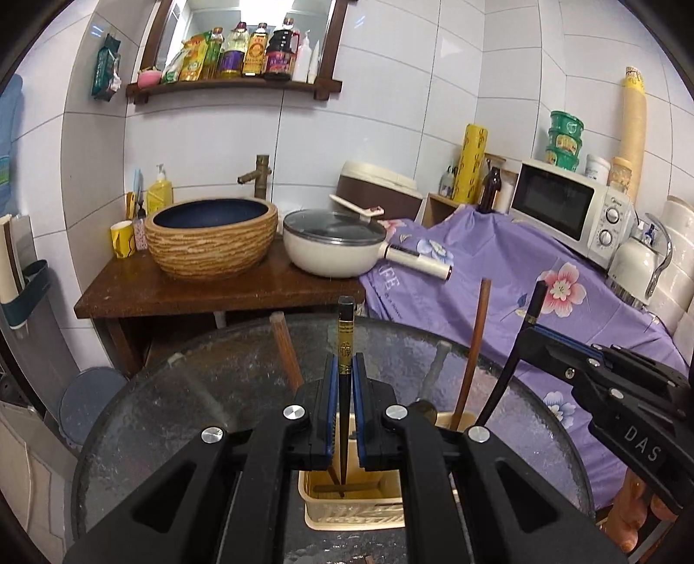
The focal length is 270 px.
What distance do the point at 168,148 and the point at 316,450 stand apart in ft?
3.36

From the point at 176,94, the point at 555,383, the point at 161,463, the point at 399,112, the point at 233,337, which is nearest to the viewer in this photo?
the point at 161,463

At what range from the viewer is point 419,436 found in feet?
0.22

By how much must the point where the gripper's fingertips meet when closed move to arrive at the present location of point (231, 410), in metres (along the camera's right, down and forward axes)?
(-0.163, 0.133, 0.196)

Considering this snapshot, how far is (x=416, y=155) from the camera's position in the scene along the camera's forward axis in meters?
1.02

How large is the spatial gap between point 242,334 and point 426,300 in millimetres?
478

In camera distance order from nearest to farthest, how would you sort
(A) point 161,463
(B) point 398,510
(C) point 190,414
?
1. (B) point 398,510
2. (A) point 161,463
3. (C) point 190,414

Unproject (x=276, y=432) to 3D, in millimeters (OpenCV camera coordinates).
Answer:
(-21, 42, 70)

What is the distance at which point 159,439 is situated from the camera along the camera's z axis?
0.821 ft

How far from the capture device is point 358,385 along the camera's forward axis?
0.10 m

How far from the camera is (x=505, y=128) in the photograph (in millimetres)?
844

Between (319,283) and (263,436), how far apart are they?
607 mm

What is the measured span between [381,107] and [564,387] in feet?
3.71

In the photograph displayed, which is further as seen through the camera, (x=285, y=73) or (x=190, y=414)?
(x=285, y=73)

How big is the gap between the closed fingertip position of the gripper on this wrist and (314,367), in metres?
0.32

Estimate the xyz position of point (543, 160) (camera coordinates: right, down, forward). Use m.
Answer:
(0.780, -0.522, 0.737)

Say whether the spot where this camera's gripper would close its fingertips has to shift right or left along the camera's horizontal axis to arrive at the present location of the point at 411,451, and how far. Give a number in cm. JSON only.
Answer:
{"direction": "right", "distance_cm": 1.8}

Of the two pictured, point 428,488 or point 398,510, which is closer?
point 428,488

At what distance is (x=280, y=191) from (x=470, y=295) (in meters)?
0.75

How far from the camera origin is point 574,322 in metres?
0.52

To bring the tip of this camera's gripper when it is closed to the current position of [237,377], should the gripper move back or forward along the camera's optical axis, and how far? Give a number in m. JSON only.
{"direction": "forward", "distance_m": 0.250}

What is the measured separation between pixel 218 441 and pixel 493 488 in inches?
2.94

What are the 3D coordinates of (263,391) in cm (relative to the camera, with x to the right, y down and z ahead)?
(-12.5, 14.9, 36.8)

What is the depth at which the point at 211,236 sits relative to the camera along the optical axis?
0.51m

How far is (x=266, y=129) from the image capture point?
782 mm

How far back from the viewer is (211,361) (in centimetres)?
39.8

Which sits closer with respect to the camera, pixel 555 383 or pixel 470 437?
pixel 470 437
